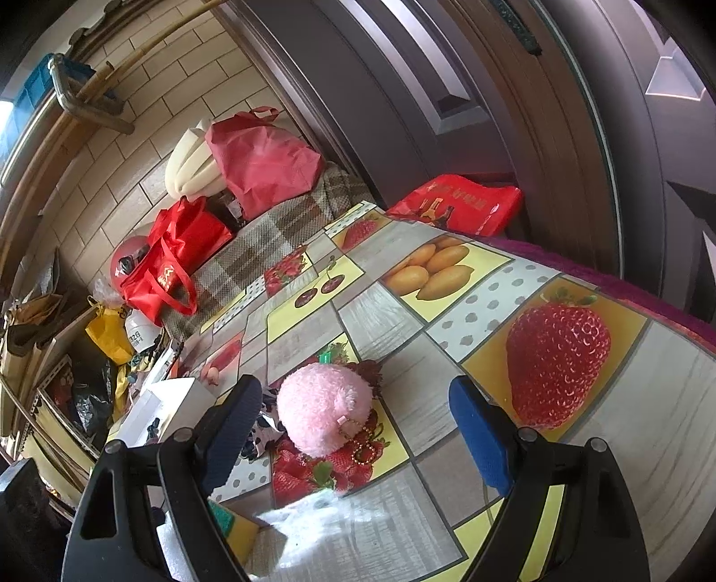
(1) Now determine: the point at 302,129 or the round pink plush toy @ 325,414, which is farther from the camera?
Solution: point at 302,129
(2) Along the viewing direction, how far away is the point at 188,331 in meters?
Solution: 0.746
(3) From the round pink plush toy @ 325,414, how far is the point at 287,420 in meters?
Solution: 0.030
(4) Depth reading at the point at 444,469 in meters?
Solution: 0.119
(5) Say how far the point at 557,318 is from the point at 444,469. Give it in meters.
Solution: 0.111
(6) Report the depth value at the point at 168,157. Give it in meters.
Solution: 0.798
(7) Is it the point at 186,186 or the point at 557,318 that's farther from the camera?
Solution: point at 186,186
(8) Depth reading at the point at 287,420 in meters?
Solution: 0.161
